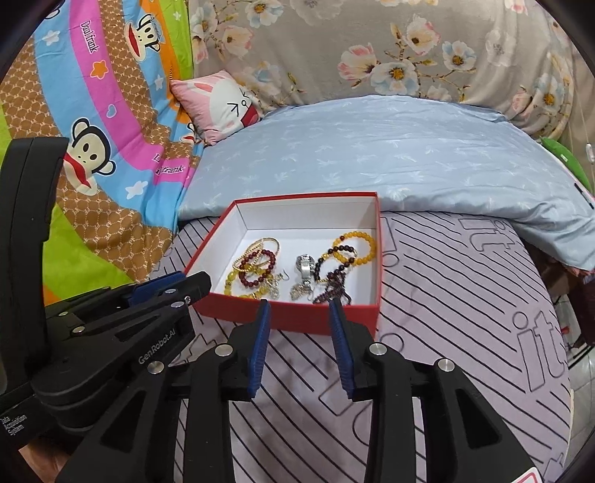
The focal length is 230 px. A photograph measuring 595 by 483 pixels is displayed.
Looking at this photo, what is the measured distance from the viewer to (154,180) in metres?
0.503

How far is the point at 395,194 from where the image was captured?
340mm

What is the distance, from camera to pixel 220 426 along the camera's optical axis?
4.5cm

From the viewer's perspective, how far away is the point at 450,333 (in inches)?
7.78

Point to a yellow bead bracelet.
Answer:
(355, 245)

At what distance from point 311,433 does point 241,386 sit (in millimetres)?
162

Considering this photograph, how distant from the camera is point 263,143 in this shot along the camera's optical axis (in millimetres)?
651

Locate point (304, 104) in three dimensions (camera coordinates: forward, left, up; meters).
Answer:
(0.955, -0.028, 0.702)

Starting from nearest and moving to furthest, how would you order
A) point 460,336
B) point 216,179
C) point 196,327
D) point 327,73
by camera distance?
point 460,336 → point 196,327 → point 216,179 → point 327,73

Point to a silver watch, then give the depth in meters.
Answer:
(305,266), 0.292 meters

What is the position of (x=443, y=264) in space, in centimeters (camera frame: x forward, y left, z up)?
(26.2, -19.0, -1.9)

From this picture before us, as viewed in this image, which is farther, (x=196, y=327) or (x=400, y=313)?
(x=196, y=327)

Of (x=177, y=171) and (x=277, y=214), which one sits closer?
(x=277, y=214)

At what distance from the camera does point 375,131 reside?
579 millimetres

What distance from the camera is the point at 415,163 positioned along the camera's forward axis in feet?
1.326

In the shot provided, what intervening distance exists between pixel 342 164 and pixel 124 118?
622 mm

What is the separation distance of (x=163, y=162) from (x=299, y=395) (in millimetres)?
685

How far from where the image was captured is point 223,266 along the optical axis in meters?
0.341

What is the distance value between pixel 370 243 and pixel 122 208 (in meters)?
0.523
